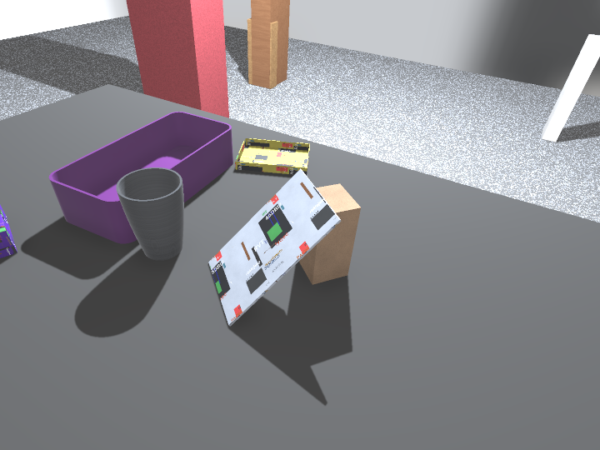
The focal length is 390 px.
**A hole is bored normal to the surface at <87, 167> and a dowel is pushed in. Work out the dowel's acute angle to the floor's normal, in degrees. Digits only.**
90

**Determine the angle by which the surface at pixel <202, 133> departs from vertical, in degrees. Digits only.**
0

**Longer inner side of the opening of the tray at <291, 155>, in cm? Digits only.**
16.7

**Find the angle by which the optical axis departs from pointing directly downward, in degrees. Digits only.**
52

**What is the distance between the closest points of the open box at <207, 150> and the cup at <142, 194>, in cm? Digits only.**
0.9

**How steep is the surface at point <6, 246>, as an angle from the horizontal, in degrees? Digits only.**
90

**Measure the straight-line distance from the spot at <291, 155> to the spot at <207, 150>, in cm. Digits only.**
24.0

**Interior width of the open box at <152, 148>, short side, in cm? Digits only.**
16.1

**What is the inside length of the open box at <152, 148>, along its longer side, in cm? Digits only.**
35.4

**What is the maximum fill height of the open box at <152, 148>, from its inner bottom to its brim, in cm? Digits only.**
8.8

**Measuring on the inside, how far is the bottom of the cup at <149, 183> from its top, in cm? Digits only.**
13.2

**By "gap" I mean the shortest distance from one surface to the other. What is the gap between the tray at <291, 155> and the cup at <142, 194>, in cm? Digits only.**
26.0

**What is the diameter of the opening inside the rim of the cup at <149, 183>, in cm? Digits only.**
9.2

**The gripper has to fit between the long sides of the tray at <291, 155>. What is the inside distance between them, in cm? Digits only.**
12.2

